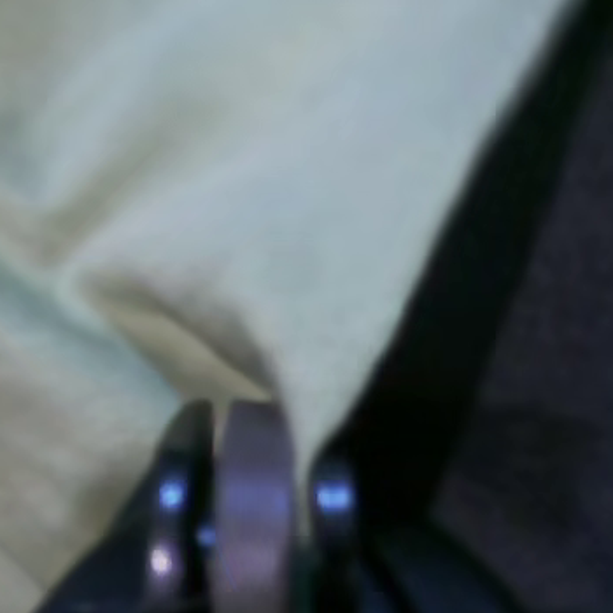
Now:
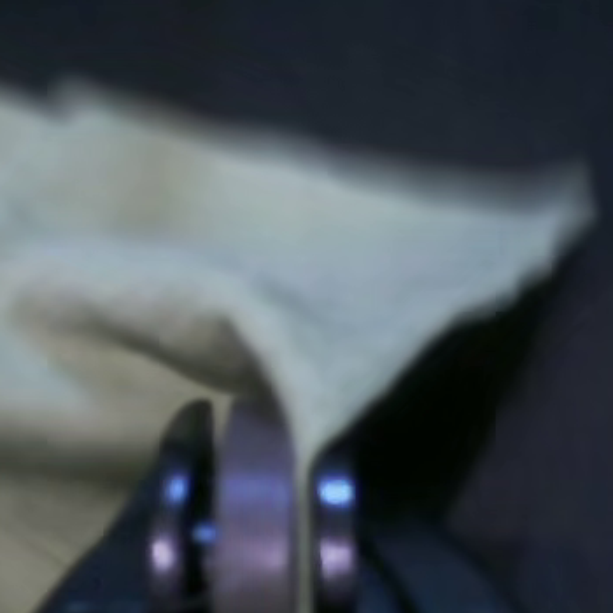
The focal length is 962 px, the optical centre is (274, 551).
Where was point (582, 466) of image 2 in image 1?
[547, 311]
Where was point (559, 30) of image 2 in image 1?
out of view
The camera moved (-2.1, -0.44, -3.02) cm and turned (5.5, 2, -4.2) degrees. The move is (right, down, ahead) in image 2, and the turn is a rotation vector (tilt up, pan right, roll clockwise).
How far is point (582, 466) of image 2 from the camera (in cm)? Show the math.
In image 1: (547, 311)
Lens distortion: small
With the camera's turn undone = (547, 311) rotated by (-5.5, -2, 4.2) degrees = (520, 427)
Disparity in x = 520 - 582 = -62 px
Pixels from centre = 520 - 274 = 246 px
Depth = (focal length * move right - pixels from centre * move ahead) / disparity = (962 * (-2.1) - 246 * (-3.02)) / (-62) = (-2020.2 - (-742.92)) / (-62) = -1277.28 / (-62) = 20.6 cm
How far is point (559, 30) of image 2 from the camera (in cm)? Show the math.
In image 1: out of view, so can't triangulate
Depth: about 20.9 cm
